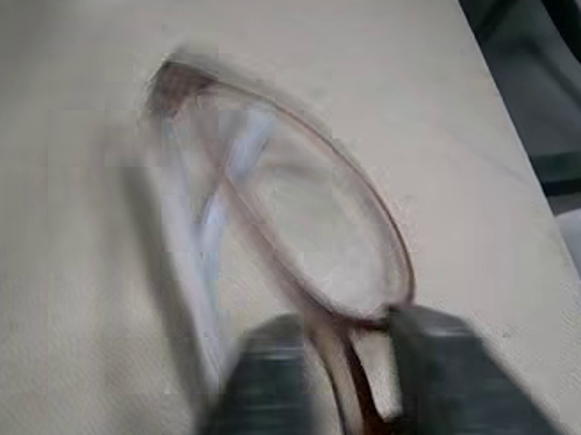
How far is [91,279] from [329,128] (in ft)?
0.205

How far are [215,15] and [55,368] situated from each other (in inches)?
3.64

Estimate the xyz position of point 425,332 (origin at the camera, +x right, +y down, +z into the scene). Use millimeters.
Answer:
(17, 14, 86)

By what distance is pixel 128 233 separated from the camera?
13.6 centimetres

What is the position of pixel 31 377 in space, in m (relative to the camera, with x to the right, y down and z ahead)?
(-0.045, 0.028, 0.119)

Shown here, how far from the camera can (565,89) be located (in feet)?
4.046

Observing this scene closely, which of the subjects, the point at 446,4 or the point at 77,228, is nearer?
the point at 77,228

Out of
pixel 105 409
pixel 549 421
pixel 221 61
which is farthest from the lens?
pixel 221 61

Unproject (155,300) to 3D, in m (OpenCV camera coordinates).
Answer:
(-0.025, 0.016, 0.131)

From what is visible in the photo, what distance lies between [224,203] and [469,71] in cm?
7.5

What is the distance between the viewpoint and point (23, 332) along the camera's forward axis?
0.123 m

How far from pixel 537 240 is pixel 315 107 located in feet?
0.186

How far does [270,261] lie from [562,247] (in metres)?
0.064

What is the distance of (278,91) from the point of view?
16.0 centimetres

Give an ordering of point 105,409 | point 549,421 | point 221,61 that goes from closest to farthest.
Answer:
point 549,421, point 105,409, point 221,61

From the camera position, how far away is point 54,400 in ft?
0.389

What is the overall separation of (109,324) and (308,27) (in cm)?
9.0

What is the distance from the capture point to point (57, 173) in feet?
0.455

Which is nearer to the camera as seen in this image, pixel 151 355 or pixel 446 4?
pixel 151 355

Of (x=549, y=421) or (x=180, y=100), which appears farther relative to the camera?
(x=180, y=100)

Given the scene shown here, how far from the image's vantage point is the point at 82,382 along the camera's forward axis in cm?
12.1

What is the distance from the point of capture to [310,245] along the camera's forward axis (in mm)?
142

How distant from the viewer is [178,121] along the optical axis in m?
0.150
